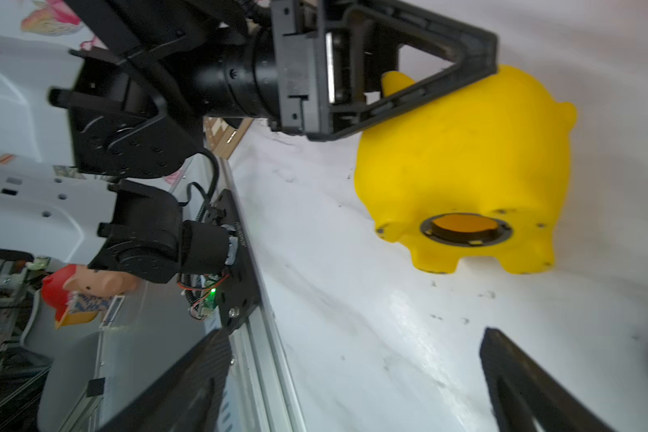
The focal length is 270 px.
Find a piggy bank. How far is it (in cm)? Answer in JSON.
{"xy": [461, 178], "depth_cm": 11.7}
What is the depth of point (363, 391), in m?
0.216
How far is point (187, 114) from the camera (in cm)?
17.4
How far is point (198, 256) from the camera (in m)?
0.330
